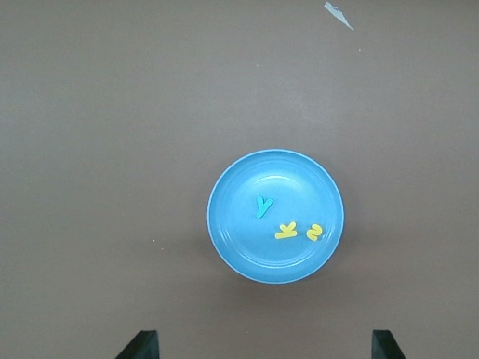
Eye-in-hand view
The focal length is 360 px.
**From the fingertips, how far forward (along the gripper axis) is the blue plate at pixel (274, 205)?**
roughly 37.6 cm

